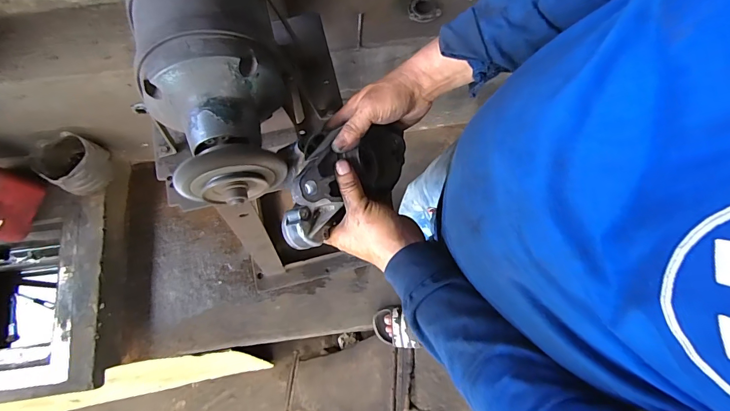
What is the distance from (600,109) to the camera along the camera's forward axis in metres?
0.225

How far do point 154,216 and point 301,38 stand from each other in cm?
102.0

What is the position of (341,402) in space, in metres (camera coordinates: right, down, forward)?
(-0.091, 0.733, 1.442)

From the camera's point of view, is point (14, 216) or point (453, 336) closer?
point (453, 336)

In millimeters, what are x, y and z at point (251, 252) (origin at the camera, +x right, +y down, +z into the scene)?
(-301, 124, 1011)

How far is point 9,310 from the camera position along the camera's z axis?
4.189ft

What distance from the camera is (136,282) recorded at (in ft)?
4.295

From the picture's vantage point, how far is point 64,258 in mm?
1165

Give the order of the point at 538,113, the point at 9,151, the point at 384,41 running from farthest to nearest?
the point at 9,151
the point at 384,41
the point at 538,113

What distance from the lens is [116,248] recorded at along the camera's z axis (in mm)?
1221

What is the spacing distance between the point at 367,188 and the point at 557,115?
233mm

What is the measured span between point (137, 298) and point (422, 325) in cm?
127.9

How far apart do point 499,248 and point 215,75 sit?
31.9cm

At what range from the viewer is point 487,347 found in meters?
0.324

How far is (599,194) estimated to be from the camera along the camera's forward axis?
22.0 cm

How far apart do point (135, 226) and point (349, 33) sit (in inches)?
38.02

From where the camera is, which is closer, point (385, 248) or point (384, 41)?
point (385, 248)

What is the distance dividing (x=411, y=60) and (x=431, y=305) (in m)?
0.259

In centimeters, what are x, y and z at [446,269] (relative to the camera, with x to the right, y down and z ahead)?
(7.9, 6.2, 37.7)

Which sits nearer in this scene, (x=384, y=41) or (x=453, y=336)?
(x=453, y=336)

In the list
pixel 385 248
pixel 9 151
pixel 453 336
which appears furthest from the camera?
pixel 9 151

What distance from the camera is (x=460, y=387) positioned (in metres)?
0.341

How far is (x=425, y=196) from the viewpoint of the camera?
2.343ft
